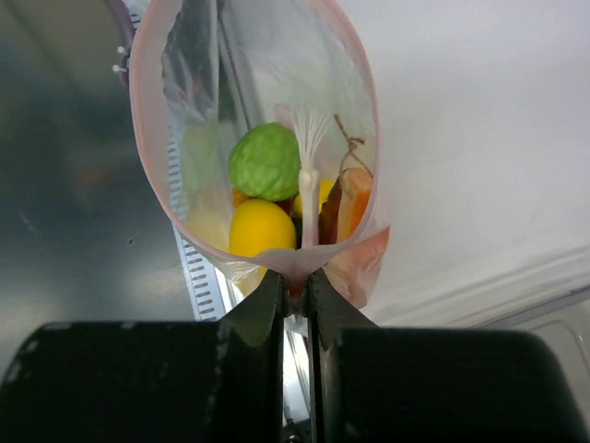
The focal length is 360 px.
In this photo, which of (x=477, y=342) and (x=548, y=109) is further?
(x=548, y=109)

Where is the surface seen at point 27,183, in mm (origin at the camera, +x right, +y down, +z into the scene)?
(-363, -54, 476)

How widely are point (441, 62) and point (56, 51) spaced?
0.541 m

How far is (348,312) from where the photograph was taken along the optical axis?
0.092 metres

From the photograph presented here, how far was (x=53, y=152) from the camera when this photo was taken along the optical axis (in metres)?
0.481

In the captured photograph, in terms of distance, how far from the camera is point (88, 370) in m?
0.032

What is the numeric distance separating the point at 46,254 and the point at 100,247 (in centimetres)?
7.0

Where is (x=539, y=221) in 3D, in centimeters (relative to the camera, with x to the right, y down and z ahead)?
(34.5, -0.2, 51.1)

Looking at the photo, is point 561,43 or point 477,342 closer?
point 477,342

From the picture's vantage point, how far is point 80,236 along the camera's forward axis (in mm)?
478

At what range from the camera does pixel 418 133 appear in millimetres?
513

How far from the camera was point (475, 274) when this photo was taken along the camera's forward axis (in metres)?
0.503

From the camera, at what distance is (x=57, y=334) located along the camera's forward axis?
3.4 centimetres

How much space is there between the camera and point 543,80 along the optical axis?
1.727 feet

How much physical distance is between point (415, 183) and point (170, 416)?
510mm

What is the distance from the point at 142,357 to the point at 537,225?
59.7 centimetres
